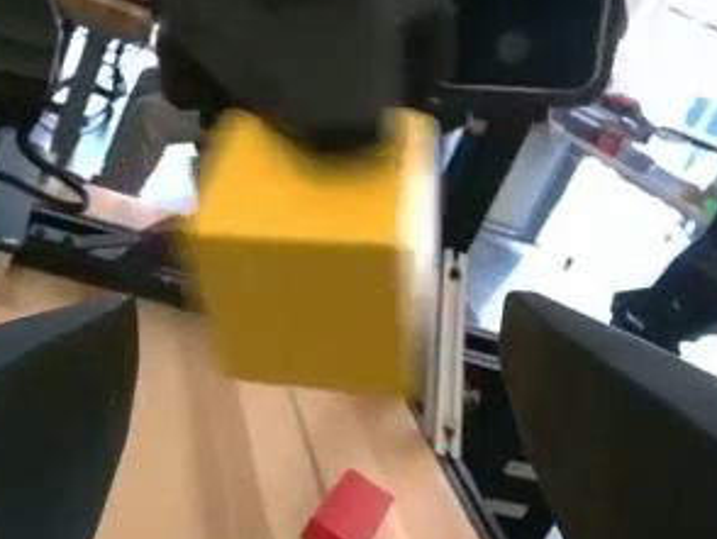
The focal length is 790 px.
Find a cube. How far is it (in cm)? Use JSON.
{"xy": [308, 247], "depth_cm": 9.9}
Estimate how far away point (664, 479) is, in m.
0.070
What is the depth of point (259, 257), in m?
0.101
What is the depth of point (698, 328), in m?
0.658
